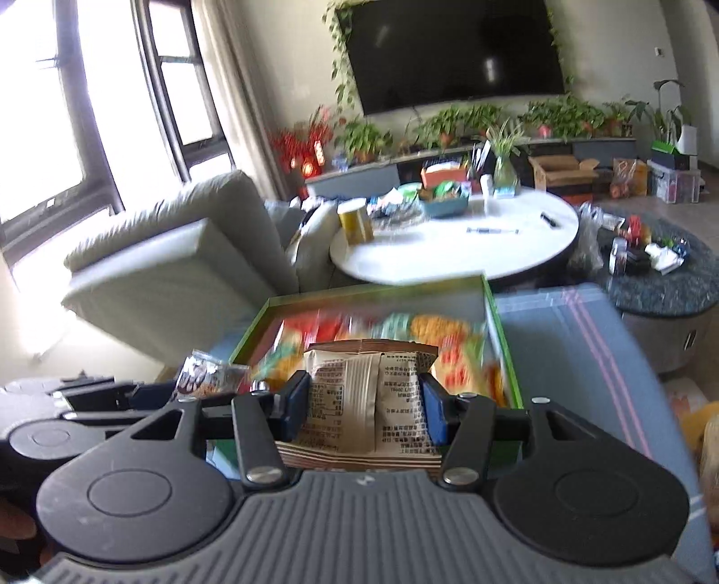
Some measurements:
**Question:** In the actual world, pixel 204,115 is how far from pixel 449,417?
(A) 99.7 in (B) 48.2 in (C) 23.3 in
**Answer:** A

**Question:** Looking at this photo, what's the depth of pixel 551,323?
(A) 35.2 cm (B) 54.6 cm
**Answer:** A

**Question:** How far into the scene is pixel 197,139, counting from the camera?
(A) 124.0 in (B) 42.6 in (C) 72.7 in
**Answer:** C

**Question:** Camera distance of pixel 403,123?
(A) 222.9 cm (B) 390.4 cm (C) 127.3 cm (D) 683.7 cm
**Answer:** A

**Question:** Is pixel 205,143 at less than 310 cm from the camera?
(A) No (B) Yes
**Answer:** B

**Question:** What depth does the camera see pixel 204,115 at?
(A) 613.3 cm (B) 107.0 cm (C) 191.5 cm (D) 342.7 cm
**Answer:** C

